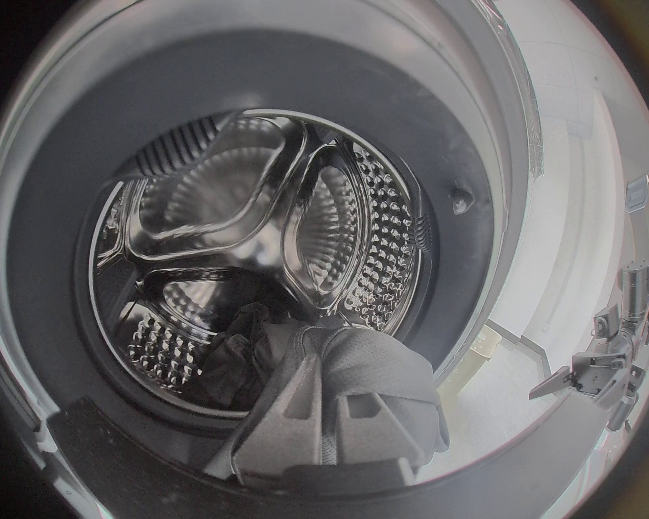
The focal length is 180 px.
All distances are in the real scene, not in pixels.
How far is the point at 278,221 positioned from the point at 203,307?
241mm

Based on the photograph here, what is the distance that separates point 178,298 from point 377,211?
44.8 cm

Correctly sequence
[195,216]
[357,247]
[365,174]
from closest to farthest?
[195,216] → [365,174] → [357,247]

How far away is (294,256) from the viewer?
33.8 centimetres

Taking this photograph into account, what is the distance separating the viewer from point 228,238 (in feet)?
0.88

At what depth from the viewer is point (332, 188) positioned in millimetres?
363

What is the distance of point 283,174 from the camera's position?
284 millimetres

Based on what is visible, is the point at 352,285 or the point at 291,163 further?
the point at 352,285

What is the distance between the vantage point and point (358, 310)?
0.40 meters

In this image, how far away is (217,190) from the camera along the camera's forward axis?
249 millimetres

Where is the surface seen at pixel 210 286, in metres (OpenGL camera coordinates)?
(-0.217, -0.052, -0.302)

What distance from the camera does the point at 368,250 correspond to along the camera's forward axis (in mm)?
393

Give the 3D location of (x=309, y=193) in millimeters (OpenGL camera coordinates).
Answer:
(-27, 127, -324)

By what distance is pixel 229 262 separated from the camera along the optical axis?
281 mm

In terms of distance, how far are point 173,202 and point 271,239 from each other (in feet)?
0.60

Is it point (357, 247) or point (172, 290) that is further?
point (357, 247)

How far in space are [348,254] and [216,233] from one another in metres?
0.30

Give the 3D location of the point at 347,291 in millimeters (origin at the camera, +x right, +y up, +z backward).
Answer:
(59, -80, -429)

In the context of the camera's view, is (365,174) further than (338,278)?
No

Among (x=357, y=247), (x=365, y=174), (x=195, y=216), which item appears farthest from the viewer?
(x=357, y=247)

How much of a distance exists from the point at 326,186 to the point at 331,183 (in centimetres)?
1.4

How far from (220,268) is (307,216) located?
7.56 inches

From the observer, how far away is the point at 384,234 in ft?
1.15
